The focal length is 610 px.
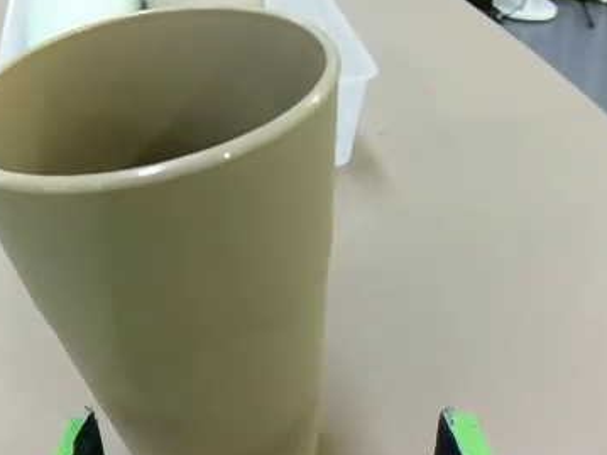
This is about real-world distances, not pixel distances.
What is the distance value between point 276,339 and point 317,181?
1.51 inches

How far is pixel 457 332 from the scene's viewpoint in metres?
0.269

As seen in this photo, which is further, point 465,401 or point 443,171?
point 443,171

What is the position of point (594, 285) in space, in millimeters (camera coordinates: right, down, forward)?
(148, 28, 287)

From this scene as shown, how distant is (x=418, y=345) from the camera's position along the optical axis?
0.869 feet

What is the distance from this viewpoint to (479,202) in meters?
0.343

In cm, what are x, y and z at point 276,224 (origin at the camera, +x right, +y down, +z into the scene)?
(-0.5, -0.1, 11.6)

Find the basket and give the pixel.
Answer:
(317,17)

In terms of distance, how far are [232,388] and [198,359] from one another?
0.052ft

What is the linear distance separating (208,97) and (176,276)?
69 millimetres

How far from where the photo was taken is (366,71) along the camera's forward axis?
0.325 m

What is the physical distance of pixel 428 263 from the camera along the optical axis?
306 mm

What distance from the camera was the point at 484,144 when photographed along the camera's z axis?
391 mm

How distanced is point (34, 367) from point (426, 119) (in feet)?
0.977

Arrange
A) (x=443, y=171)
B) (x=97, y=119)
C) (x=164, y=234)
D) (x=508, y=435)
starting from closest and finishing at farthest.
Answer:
(x=164, y=234) → (x=97, y=119) → (x=508, y=435) → (x=443, y=171)

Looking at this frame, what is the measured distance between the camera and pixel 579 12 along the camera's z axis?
2935 millimetres

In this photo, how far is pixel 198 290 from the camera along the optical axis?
0.376 ft

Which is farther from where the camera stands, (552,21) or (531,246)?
(552,21)
